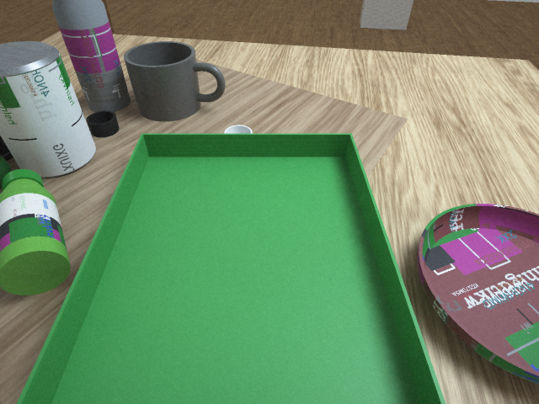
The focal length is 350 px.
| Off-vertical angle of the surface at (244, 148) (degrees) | 0 deg |
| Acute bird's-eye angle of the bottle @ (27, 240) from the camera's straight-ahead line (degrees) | 31 deg |
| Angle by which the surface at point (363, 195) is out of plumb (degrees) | 0 deg |
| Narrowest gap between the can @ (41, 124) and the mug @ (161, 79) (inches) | 2.9 in |
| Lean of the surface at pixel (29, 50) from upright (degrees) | 90 deg |
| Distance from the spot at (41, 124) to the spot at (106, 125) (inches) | 3.6 in |
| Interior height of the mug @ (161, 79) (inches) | 2.5 in |
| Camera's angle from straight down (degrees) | 47 deg |
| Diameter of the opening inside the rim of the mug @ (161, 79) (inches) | 2.9 in |
